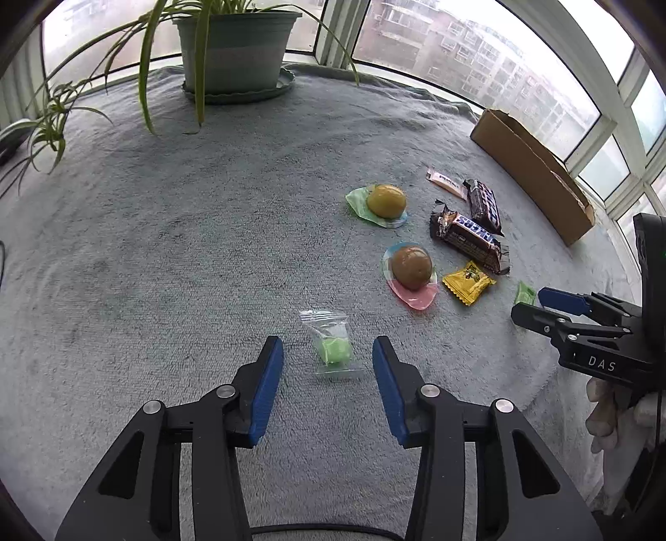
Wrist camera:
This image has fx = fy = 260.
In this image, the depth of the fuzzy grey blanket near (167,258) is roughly 130 mm.
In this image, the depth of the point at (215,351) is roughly 114 mm.
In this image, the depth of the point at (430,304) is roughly 151 mm.
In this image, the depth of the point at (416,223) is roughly 187 mm.
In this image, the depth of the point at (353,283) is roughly 150 mm.
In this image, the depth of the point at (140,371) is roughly 98 mm.
